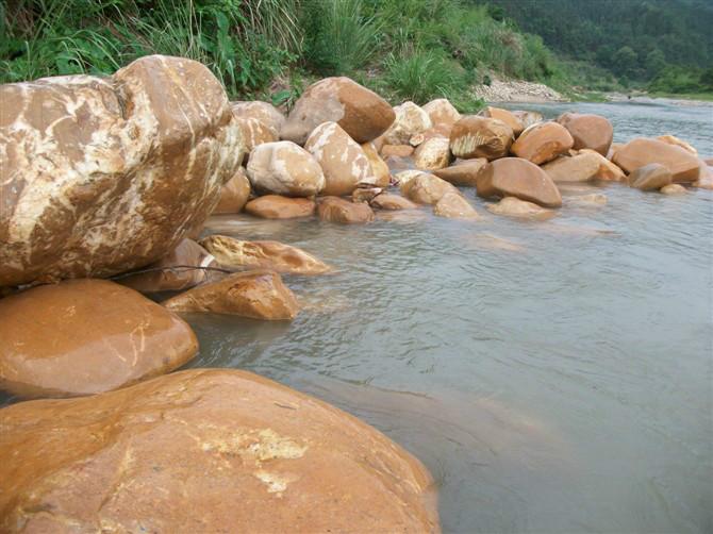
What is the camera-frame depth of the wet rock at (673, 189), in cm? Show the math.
Edge pixels: (659, 190), (687, 190)
True span parallel to the image plane ≈ 34.3 cm
Span in the image = 687 - 659 = 28 px
Focal length ≈ 670 px
Distance = focal length · true span / span in the image = 670 · 34.3 / 28 = 820.7 cm
